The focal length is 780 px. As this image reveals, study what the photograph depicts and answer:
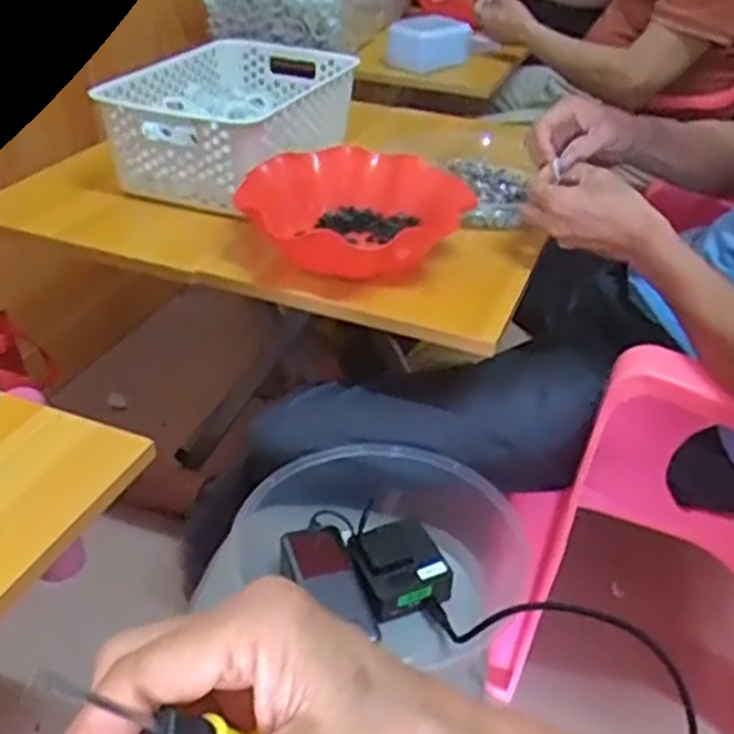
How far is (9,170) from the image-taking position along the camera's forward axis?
3.964ft

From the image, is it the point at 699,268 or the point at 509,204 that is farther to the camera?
the point at 509,204

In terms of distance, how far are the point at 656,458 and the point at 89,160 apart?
2.253 ft

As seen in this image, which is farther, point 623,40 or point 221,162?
point 623,40

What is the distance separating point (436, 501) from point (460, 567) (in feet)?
0.30

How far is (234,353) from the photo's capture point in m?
1.35

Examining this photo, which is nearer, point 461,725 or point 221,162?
point 461,725

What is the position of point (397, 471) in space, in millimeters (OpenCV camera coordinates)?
(29, 98, 732)

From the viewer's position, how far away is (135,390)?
1357mm

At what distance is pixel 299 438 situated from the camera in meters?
0.73

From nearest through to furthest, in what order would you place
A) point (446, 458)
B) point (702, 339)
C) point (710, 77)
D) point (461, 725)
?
point (461, 725) < point (702, 339) < point (446, 458) < point (710, 77)

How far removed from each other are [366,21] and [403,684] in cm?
159.8

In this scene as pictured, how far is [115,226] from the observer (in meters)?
0.94

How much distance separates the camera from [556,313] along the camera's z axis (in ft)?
3.17

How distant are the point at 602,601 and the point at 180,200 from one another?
76.6cm

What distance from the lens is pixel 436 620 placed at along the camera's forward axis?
26.42 inches

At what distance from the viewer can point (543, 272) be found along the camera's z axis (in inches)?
39.04

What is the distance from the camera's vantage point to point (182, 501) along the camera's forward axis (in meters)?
1.17

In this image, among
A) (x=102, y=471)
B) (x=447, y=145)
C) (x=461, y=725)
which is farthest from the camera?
(x=447, y=145)

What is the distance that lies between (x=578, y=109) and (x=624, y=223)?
0.18m

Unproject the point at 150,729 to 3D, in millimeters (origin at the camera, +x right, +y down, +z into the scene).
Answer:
(-56, 93, 200)

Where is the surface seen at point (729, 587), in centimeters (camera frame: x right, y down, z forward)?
(45.2, 27.5, 97.6)
